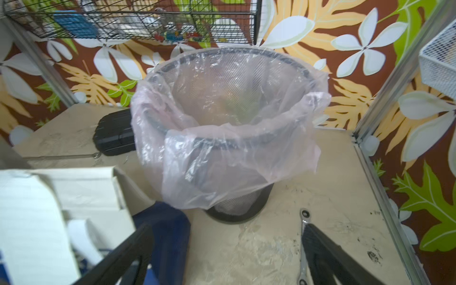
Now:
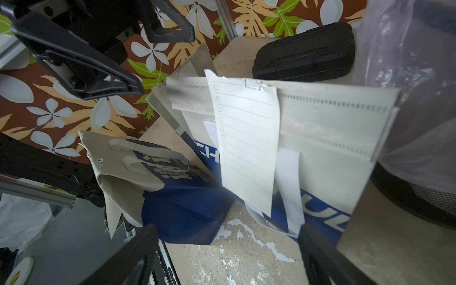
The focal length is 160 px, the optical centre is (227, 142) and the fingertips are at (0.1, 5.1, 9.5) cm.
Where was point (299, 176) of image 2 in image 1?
[92, 239]
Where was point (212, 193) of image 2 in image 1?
out of view
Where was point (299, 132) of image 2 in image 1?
[75, 204]
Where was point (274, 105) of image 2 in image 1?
[44, 188]
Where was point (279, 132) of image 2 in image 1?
[60, 208]
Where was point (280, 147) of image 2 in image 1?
[67, 220]
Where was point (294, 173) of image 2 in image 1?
[86, 239]
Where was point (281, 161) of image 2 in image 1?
[73, 232]
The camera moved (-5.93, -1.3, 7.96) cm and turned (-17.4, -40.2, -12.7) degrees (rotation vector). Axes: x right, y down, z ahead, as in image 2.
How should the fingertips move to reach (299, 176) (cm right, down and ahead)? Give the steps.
Same point in image 1: (92, 239)
Lens distortion: small
With the camera's turn undone = (92, 239) rotated by (17.4, 40.2, 12.7) degrees = (224, 155)
Disparity in x = 224 - 299 = -75 px
Pixels from centre = 224 - 227 = -3 px
Depth = (focal length * move right - pixels from centre * move ahead) / disparity = (160 * (-5.93) - (-3) * 7.96) / (-75) = (-948.8 - (-23.88)) / (-75) = -924.92 / (-75) = 12.3 cm
Right of the camera: about 5.5 cm
Down from the camera: about 2.4 cm
From the fingertips = (right, down, depth) - fingertips = (5.5, 2.4, 12.3) - (0.1, 5.1, 9.5) = (5.4, -2.7, 2.8) cm
Would the fingertips close on that exact spot? no
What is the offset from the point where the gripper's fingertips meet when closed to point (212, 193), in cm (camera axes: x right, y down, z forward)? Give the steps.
Same point in image 1: out of view, so can't triangulate
Depth by eye: about 29.7 cm
Right of the camera: about -2.7 cm
Down from the camera: about 8.9 cm
From the fingertips = (right, down, depth) - fingertips = (-2.7, 8.9, 29.7) - (0.1, 5.1, 9.5) = (-2.8, 3.8, 20.2) cm
Would the fingertips close on that exact spot? no
